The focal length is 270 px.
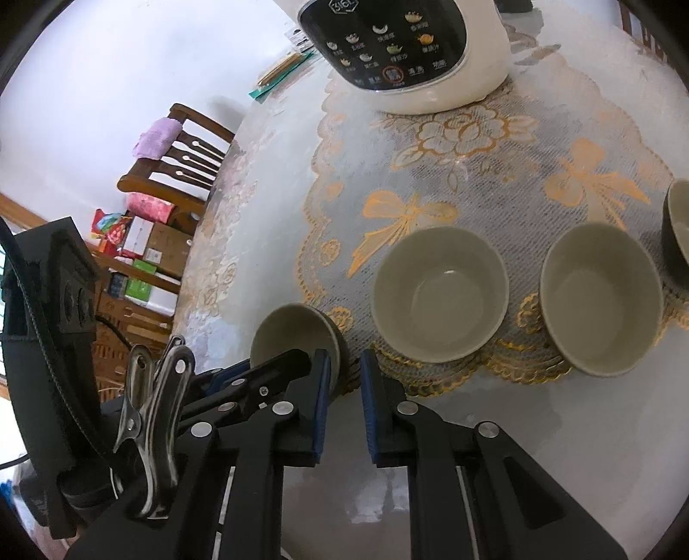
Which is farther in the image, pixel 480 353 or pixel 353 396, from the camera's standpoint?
pixel 353 396

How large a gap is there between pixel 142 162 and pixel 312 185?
2.442 feet

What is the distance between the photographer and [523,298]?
0.106 m

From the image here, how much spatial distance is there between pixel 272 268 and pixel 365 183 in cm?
10.3

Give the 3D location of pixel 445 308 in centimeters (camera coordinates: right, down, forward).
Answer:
(5.0, 0.9, 12.6)

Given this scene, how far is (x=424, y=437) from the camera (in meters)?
0.065

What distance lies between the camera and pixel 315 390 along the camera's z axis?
88mm

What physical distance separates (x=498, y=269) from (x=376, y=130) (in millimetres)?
182

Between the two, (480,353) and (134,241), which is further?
(134,241)

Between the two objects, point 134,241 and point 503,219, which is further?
point 134,241

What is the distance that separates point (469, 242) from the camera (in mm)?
102

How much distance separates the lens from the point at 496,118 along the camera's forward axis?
143mm

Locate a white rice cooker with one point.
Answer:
(409, 48)

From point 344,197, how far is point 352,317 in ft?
0.319

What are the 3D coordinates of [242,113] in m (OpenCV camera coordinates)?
(-0.447, -0.767, 0.908)

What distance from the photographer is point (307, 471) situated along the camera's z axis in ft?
0.451

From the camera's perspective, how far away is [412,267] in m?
0.121

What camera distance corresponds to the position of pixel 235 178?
35.5cm
